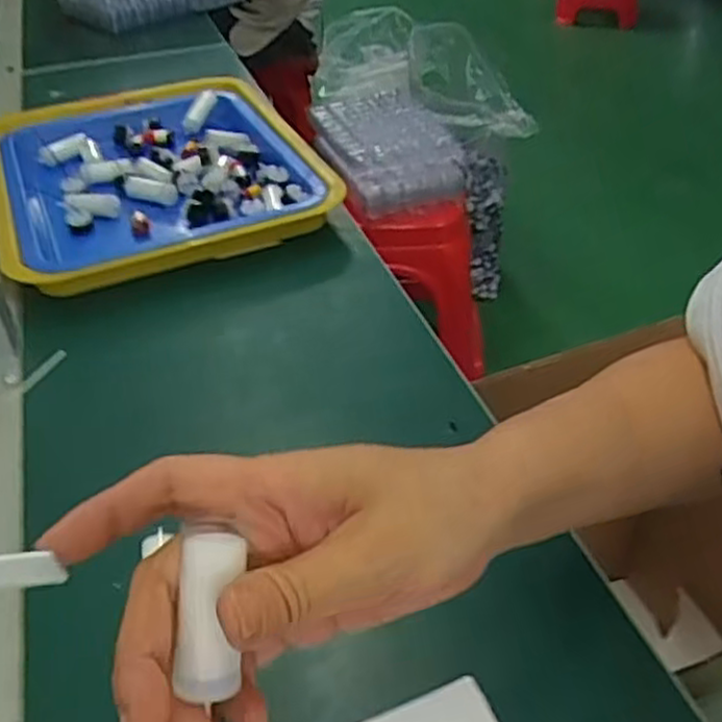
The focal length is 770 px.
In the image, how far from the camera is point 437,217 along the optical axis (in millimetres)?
1279

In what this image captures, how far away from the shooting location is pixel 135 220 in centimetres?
69.5

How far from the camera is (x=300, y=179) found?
2.325ft

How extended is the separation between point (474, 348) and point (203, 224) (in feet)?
2.693

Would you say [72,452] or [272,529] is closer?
[272,529]

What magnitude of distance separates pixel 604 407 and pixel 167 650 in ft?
0.678

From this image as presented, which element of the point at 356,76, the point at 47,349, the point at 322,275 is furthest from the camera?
the point at 356,76

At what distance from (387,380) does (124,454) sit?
0.610 ft

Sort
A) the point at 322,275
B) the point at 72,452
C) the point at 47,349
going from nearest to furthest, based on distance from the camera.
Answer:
the point at 72,452
the point at 47,349
the point at 322,275

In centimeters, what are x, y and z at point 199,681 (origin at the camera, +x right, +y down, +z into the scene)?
(-4.9, 9.7, 23.9)

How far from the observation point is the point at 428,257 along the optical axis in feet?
4.234

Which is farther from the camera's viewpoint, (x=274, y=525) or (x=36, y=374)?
(x=36, y=374)

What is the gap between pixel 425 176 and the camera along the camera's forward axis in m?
1.219

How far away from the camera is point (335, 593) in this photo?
0.789 feet

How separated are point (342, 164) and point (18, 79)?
47.6 centimetres

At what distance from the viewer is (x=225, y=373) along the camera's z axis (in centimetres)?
55.5

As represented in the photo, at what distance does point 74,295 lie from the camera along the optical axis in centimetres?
64.5

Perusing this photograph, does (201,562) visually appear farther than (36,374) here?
No

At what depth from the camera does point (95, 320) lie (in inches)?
24.49

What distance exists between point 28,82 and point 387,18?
1445mm

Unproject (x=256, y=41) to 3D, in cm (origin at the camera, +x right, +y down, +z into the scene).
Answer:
(-23.5, -72.1, 173.0)

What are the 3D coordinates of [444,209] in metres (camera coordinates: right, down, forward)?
(0.138, -0.251, 1.273)

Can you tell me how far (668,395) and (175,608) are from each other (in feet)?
0.814
